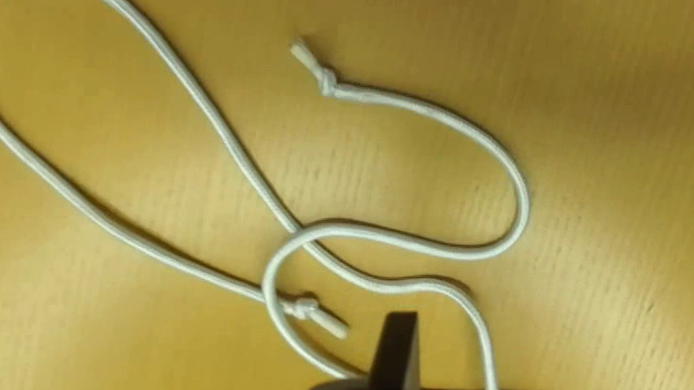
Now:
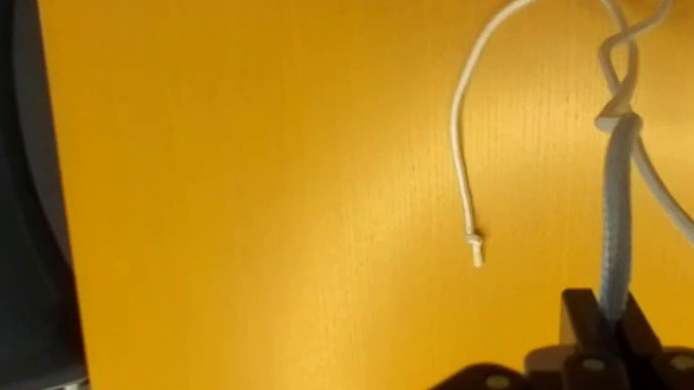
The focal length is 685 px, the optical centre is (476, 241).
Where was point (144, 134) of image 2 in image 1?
out of view
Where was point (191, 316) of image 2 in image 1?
out of view
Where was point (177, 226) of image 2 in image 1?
out of view
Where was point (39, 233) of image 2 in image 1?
out of view
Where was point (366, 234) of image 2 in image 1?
out of view
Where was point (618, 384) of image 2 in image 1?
on the gripper
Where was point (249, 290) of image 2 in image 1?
out of view
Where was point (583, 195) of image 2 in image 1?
out of view
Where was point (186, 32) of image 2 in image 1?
out of view
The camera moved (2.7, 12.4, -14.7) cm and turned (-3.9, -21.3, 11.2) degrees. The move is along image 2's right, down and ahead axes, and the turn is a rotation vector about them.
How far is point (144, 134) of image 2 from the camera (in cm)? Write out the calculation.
Same point in image 1: out of view, so can't triangulate
Estimated depth ~ 58.1 cm
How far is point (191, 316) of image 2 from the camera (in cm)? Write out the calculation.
Same point in image 1: out of view, so can't triangulate
Estimated depth ~ 63.6 cm
